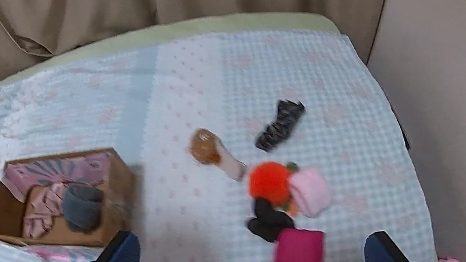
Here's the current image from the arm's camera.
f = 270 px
How far is the cardboard box at (118, 186) from where the picture was taken in centimeters? 41.0
In the real world, how wide is the orange furry pom-pom at (267, 177) in centimeters? 6.2
How far is the orange furry pom-pom at (267, 177) located from the cardboard box at (118, 186) in centimeters? 25.0
